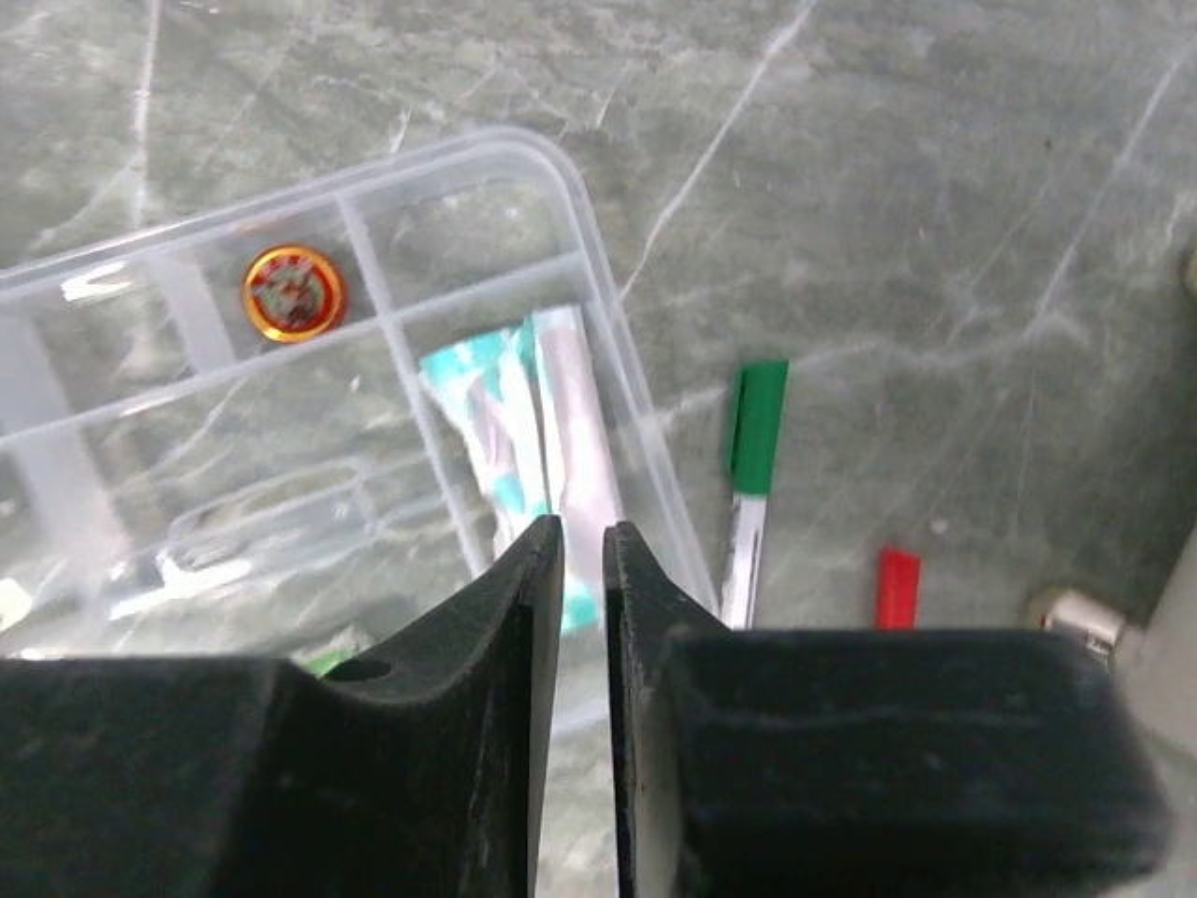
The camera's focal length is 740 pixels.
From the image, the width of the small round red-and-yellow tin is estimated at 2.6 centimeters.
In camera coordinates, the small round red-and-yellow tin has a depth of 19.2 centimeters.
